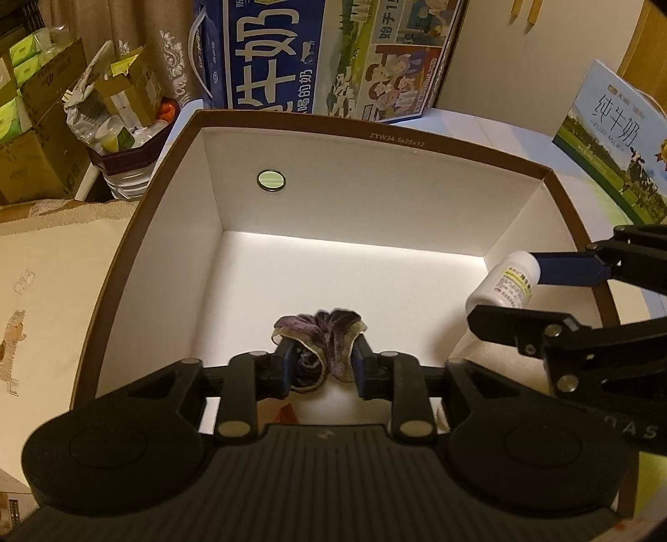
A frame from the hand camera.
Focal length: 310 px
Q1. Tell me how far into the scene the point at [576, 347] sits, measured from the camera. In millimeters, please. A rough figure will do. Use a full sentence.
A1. From the lens, the point at [576, 347] is about 80 millimeters away.

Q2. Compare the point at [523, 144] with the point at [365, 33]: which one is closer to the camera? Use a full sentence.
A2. Looking at the point at [523, 144] and the point at [365, 33], what sits nearer the lens is the point at [365, 33].

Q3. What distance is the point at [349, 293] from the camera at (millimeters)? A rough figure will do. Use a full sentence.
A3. The z-distance from the camera to the point at [349, 293] is 236 millimeters.

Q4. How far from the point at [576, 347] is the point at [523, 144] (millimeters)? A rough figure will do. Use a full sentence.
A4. From the point at [523, 144] to the point at [576, 347] it is 466 millimeters.

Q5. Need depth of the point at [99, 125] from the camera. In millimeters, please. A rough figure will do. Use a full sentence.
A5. Measured from the camera, the point at [99, 125] is 598 millimeters away.

